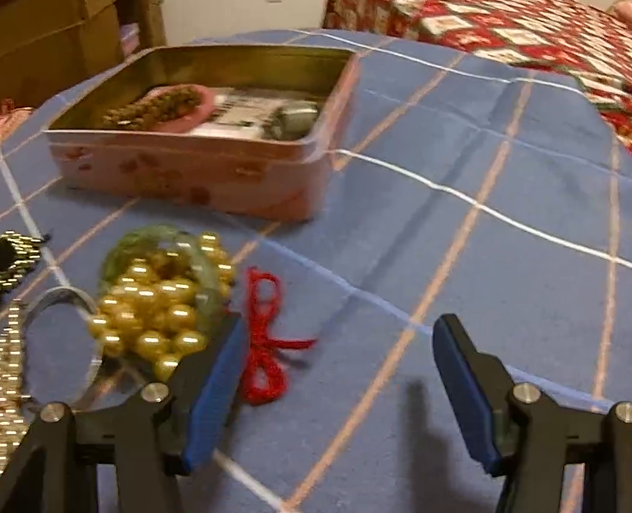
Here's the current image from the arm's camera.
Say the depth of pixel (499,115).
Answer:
10.4 inches
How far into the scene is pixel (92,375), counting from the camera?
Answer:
5.4 inches
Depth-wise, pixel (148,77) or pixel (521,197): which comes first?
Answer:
Pixel (521,197)
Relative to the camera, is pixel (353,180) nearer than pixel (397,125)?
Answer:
Yes
